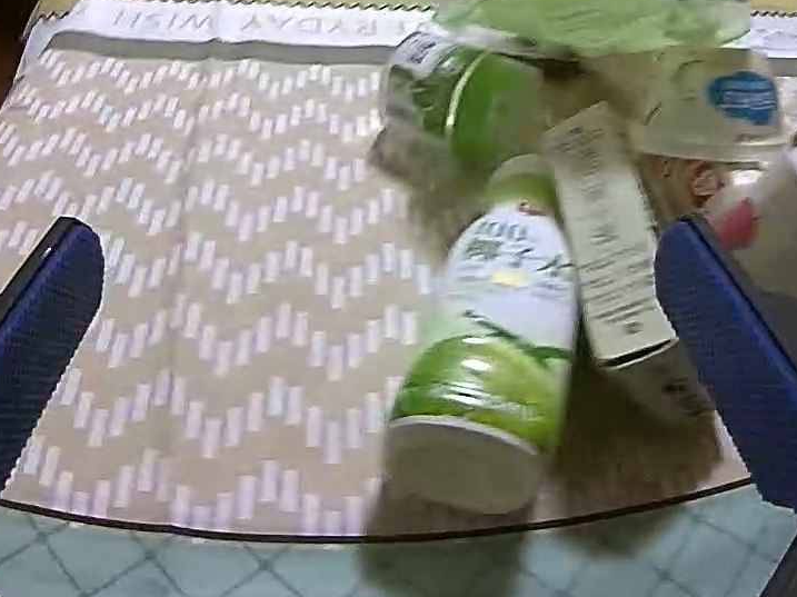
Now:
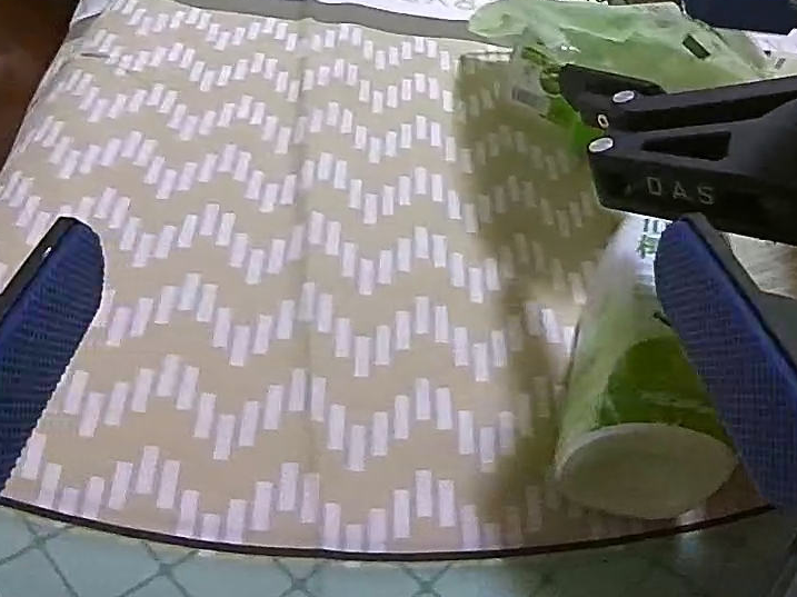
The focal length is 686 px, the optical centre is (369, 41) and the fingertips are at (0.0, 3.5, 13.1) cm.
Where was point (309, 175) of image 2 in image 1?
[192, 200]
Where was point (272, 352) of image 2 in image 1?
[145, 355]
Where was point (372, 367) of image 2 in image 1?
[232, 367]
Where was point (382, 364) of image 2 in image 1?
[241, 364]
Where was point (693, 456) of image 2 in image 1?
[495, 453]
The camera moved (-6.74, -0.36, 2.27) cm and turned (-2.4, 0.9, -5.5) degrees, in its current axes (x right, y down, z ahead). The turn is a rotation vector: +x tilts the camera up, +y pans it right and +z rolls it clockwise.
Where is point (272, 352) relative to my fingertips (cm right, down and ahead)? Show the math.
Match in image 1: (145, 355)
Lens distortion: too large to triangulate
Depth by eye ≈ 21.1 cm
Right of the camera ≈ -3.2 cm
Down from the camera ≈ 10.4 cm
From the fingertips = (right, down, depth) − fingertips = (-3.2, 10.4, 21.1) − (0.0, 3.5, 13.1) = (-3.2, 6.9, 8.0) cm
Would the fingertips close on that exact spot? no
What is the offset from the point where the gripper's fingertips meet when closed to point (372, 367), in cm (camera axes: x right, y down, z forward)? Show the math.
Match in image 1: (232, 367)
Lens distortion: too large to triangulate
Depth by eye ≈ 21.3 cm
Right of the camera ≈ 0.1 cm
Down from the camera ≈ 11.0 cm
From the fingertips = (right, down, depth) − fingertips = (0.1, 11.0, 21.3) − (0.0, 3.5, 13.1) = (0.1, 7.5, 8.2) cm
Would the fingertips close on that exact spot? no
